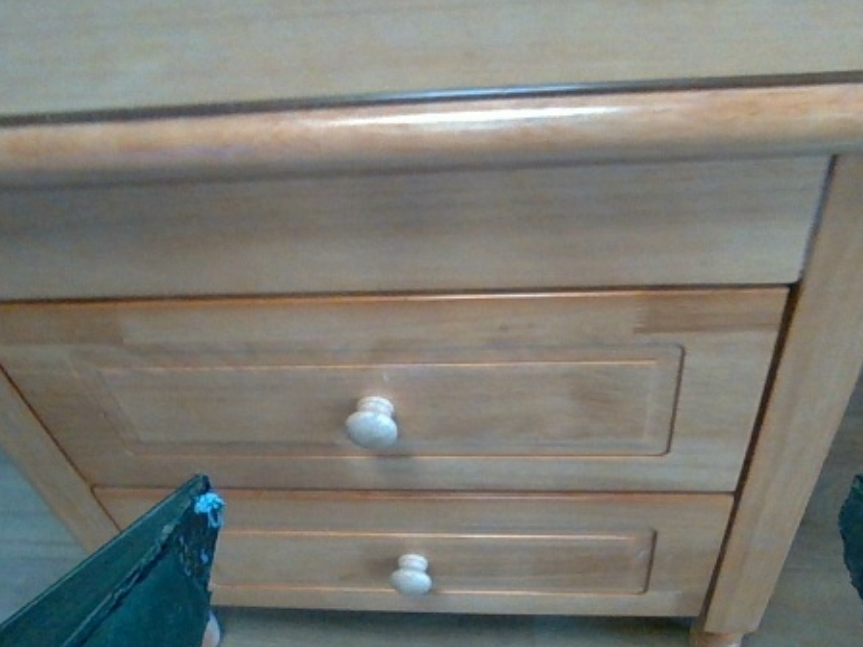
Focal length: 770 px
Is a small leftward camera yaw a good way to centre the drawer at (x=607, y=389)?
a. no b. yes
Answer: a
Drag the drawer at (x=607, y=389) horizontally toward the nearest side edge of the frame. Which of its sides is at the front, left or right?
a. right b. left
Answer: a
